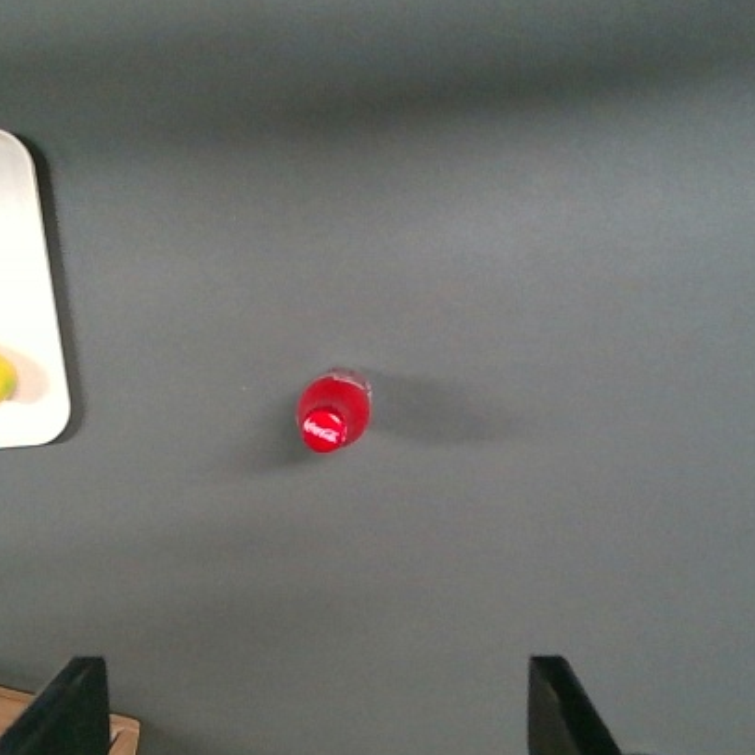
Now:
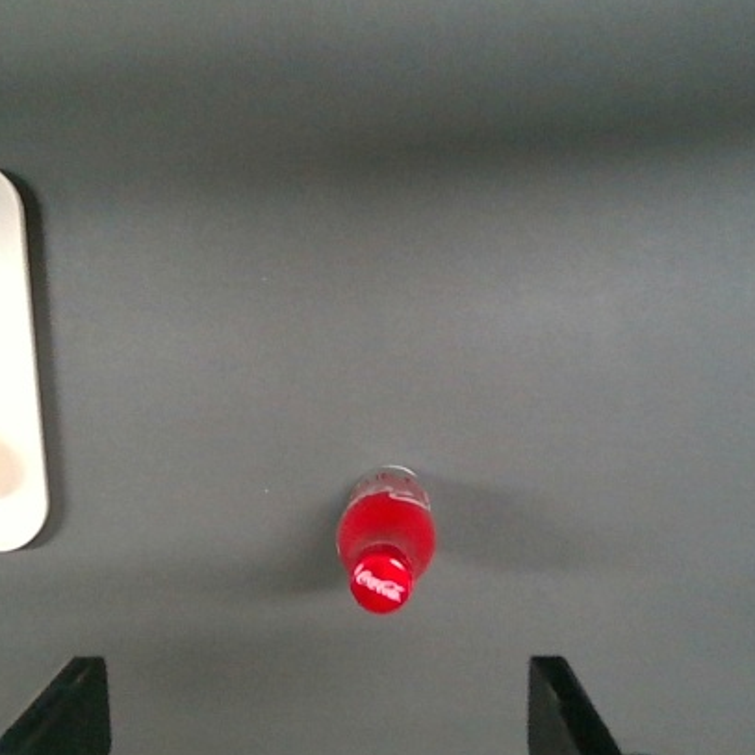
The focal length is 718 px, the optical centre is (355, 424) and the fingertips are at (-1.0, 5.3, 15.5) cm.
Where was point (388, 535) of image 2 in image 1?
[331, 401]
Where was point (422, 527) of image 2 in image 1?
[359, 400]
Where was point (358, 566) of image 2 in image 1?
[307, 420]
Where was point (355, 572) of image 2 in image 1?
[304, 424]
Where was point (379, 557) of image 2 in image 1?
[322, 413]
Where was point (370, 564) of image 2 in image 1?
[315, 418]
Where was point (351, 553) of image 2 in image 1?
[303, 415]
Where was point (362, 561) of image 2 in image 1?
[309, 416]
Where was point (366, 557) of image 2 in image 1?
[313, 414]
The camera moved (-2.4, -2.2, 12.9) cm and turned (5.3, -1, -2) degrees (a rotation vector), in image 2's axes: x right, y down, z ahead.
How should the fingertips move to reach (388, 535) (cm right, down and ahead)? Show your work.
Match in image 1: (331, 401)
Lens distortion: small
With the camera's turn undone = (331, 401) rotated by (-5.3, 1, 2) degrees = (343, 467)
Disparity in y = 467 - 535 = -68 px
Pixels from centre = 467 - 424 = 43 px
Depth = (focal length * move down - pixels from centre * move ahead) / disparity = (718 * (-2.2) - 43 * 12.9) / (-68) = (-1579.6 - 554.7) / (-68) = -2134.3 / (-68) = 31.4 cm
Right of the camera = (x - centre x) * depth / focal length = (388 - 355) * 31.4 / 718 = 1.4 cm
Down from the camera = (y - centre y) * depth / focal length = (535 - 424) * 31.4 / 718 = 4.9 cm
From the fingertips = (right, down, depth) - fingertips = (1.4, 4.9, 31.4) - (-1.0, 5.3, 15.5) = (2.4, -0.4, 15.9) cm
Between the fingers? no
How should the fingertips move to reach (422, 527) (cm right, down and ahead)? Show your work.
Match in image 1: (359, 400)
Lens distortion: small
With the camera's turn undone = (359, 400) rotated by (-5.3, 1, 2) degrees = (371, 467)
Disparity in y = 467 - 527 = -60 px
Pixels from centre = 467 - 424 = 43 px
Depth = (focal length * move down - pixels from centre * move ahead) / disparity = (718 * (-2.2) - 43 * 12.9) / (-60) = (-1579.6 - 554.7) / (-60) = -2134.3 / (-60) = 35.6 cm
Right of the camera = (x - centre x) * depth / focal length = (422 - 355) * 35.6 / 718 = 3.3 cm
Down from the camera = (y - centre y) * depth / focal length = (527 - 424) * 35.6 / 718 = 5.1 cm
From the fingertips = (right, down, depth) - fingertips = (3.3, 5.1, 35.6) - (-1.0, 5.3, 15.5) = (4.3, -0.2, 20.1) cm
Between the fingers? no
